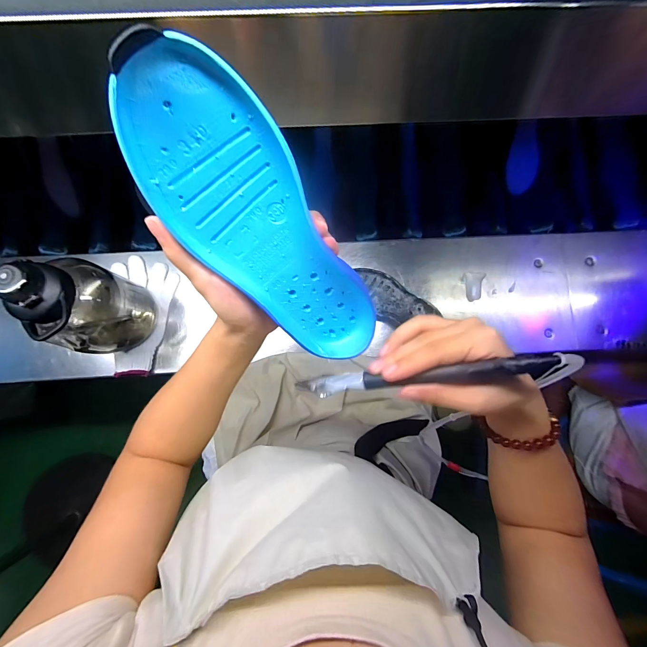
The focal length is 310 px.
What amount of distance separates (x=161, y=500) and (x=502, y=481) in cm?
31.8

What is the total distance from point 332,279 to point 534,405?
0.190 meters

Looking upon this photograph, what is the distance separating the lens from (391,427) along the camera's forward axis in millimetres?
501

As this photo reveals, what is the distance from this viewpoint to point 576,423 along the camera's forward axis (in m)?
0.808

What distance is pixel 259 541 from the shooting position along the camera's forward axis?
0.667ft

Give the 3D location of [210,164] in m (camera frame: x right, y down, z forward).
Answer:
(-0.070, -0.098, 0.190)

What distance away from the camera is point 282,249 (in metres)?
0.231

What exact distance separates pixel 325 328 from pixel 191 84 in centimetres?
19.0

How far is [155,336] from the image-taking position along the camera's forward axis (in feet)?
1.844

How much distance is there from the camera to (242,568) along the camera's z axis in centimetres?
18.6

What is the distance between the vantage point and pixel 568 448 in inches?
32.26

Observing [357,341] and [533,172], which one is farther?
[533,172]

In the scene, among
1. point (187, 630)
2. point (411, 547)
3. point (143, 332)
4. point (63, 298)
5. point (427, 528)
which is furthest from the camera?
point (143, 332)

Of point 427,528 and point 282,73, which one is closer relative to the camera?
point 427,528

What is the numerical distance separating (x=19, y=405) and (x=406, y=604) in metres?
1.295

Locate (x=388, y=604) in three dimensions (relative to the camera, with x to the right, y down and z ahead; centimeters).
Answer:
(3.9, 16.9, 18.5)

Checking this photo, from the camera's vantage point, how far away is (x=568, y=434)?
82.1cm

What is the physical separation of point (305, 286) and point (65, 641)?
0.245 m

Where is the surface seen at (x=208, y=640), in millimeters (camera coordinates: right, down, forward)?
(-62, 169, 165)

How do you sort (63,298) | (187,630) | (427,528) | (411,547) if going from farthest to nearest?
(63,298) > (427,528) > (411,547) > (187,630)

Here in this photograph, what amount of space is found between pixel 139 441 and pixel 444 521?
0.945 ft

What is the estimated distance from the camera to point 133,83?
0.151 metres

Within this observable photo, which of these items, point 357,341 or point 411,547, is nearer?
point 411,547
